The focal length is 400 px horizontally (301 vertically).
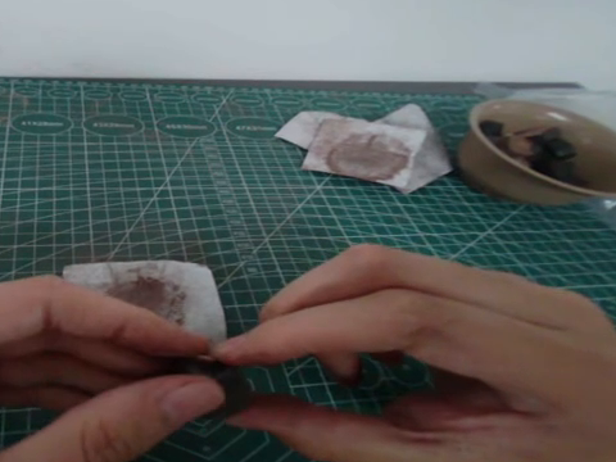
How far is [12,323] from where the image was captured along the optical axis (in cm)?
7.7

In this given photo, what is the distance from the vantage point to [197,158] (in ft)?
0.858

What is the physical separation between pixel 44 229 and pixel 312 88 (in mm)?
278

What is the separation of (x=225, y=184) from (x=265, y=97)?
0.132 meters

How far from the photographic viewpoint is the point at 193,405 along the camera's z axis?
0.093m

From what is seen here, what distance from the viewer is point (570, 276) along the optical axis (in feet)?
1.027

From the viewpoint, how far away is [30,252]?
16.9 cm

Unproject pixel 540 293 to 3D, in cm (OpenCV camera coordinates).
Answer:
(5.3, 2.1, 13.2)

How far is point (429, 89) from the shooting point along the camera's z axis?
429 mm

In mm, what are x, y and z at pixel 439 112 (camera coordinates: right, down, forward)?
(98, -130, 407)

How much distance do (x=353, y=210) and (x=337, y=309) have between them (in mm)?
179

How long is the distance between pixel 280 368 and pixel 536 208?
24.4 cm

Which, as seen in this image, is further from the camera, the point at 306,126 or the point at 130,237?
the point at 306,126

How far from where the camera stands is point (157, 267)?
19.0 cm

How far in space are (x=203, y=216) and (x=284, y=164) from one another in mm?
86

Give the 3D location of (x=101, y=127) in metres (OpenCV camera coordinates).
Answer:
(-0.131, -0.095, 0.243)

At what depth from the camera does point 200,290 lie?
0.191m

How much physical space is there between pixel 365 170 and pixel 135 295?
0.621 feet

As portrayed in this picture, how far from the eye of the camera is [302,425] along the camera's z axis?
0.391 ft
